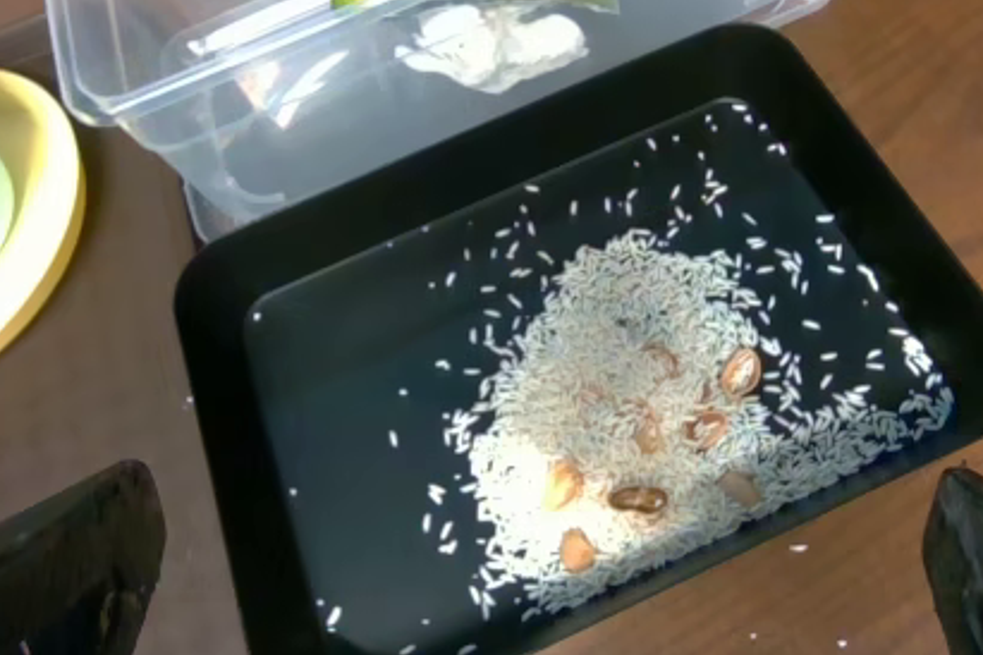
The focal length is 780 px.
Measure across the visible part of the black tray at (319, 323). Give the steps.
Real span ~ 27.2 cm
Edge pixels: (222, 512), (917, 210)
Span in pixels = sqrt((917 - 222)**2 + (512 - 210)**2) = 758 px
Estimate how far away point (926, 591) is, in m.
0.258
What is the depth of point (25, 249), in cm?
35.0
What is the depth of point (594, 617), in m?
0.251
